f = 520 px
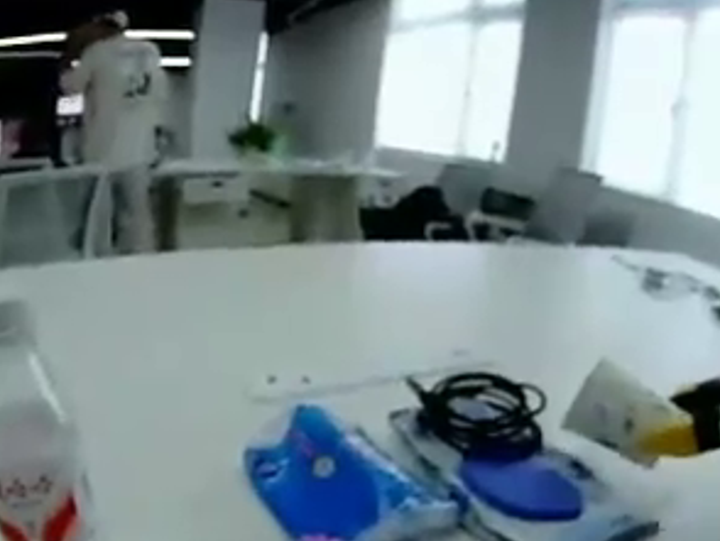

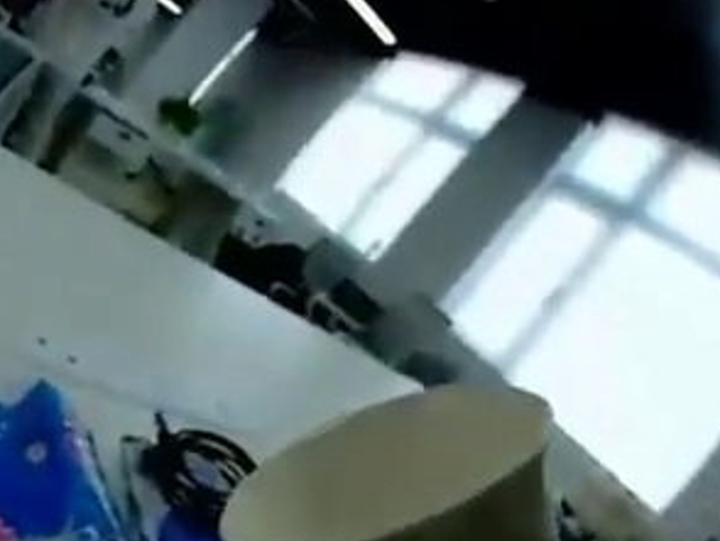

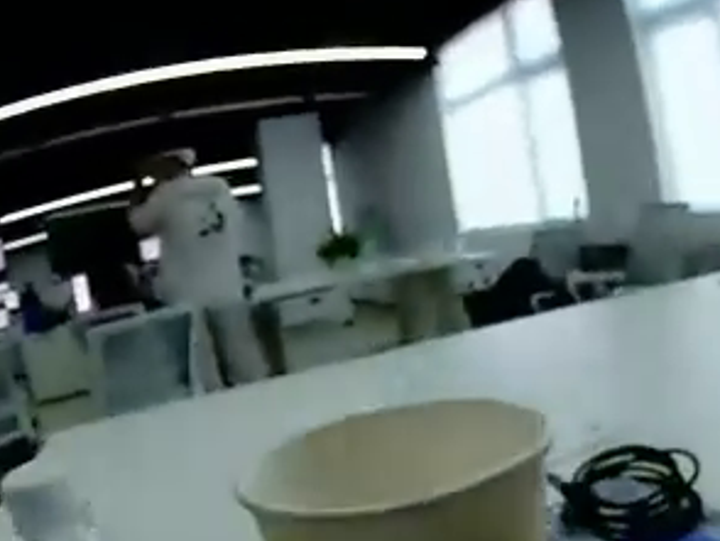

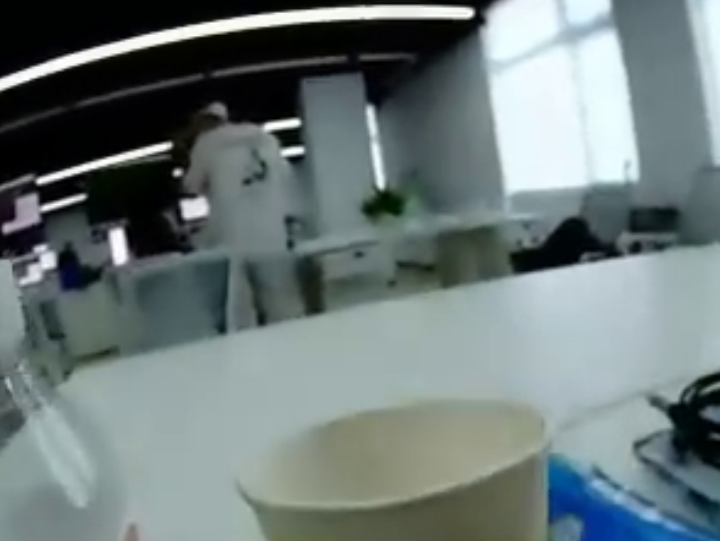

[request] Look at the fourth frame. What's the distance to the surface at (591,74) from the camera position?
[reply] 3.15 metres.
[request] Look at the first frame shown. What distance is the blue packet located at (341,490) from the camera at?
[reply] 0.32 metres.
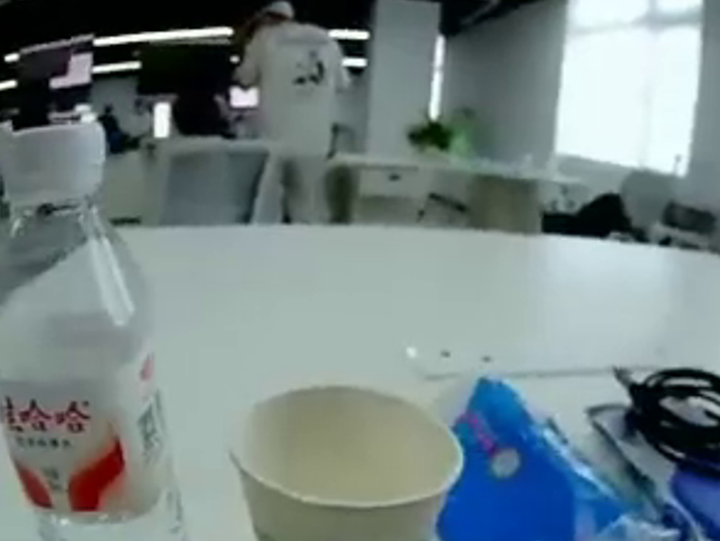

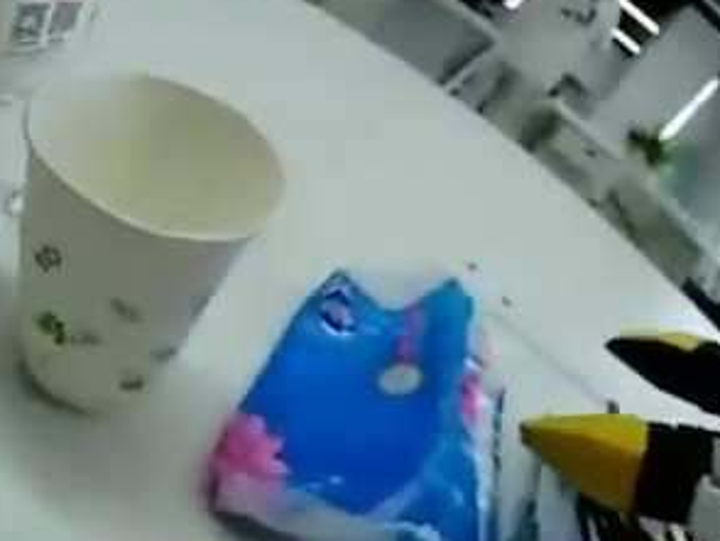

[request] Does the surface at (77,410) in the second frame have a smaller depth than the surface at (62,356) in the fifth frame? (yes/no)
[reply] No.
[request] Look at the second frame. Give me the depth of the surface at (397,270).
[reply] 3.35 metres.
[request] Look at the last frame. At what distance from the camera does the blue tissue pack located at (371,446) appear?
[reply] 0.16 metres.
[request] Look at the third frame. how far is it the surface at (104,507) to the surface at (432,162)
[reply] 4.66 metres.
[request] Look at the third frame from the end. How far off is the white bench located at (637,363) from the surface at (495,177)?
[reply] 4.30 metres.
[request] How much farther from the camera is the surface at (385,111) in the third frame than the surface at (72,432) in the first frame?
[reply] 5.40 metres.
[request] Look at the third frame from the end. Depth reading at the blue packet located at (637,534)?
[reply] 0.17 metres.
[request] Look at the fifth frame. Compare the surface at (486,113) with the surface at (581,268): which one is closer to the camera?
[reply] The surface at (581,268).
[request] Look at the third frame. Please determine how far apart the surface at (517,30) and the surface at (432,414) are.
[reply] 3.97 metres.
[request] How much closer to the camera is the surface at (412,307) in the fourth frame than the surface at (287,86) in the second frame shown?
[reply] 4.42 metres.
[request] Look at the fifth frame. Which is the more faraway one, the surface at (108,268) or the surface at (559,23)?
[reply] The surface at (559,23).
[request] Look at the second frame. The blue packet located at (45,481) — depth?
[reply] 0.25 metres.
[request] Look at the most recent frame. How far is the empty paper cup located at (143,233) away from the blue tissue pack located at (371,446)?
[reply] 0.11 metres.
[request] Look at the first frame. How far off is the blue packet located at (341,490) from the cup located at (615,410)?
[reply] 0.21 metres.
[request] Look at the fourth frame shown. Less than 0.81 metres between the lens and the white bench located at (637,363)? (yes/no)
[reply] Yes.
